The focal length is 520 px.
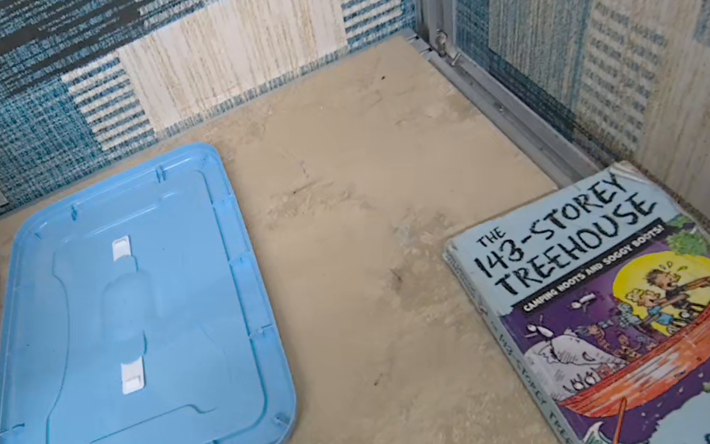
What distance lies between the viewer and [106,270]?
46.6 centimetres

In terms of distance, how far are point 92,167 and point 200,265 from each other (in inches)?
10.50

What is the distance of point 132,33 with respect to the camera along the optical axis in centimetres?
53.7

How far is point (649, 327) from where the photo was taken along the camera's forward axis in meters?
0.360

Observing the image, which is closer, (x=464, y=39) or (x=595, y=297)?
(x=595, y=297)

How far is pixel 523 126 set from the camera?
0.565 meters

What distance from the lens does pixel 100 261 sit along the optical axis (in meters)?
0.473

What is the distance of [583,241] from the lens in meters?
0.404

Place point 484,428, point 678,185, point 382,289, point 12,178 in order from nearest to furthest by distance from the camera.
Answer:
point 484,428 → point 382,289 → point 678,185 → point 12,178

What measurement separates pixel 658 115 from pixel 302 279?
10.87 inches

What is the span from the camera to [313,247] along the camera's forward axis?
1.510 feet

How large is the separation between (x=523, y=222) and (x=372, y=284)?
111 millimetres

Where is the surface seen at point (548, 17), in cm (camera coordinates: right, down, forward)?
(15.5, -16.4, 51.5)

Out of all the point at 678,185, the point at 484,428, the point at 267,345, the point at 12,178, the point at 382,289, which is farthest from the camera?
the point at 12,178

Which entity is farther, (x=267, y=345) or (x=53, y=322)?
(x=53, y=322)

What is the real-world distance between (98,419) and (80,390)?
3.4cm

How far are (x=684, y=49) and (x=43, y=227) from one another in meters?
0.564

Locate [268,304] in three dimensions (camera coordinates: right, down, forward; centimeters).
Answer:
(-7.0, 6.1, 41.0)

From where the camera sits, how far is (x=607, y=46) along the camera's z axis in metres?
0.468

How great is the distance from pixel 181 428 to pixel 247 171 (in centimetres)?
25.5

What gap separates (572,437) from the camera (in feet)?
1.089

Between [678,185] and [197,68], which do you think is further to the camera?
[197,68]

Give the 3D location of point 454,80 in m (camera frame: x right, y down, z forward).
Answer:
(0.092, -0.135, 0.587)
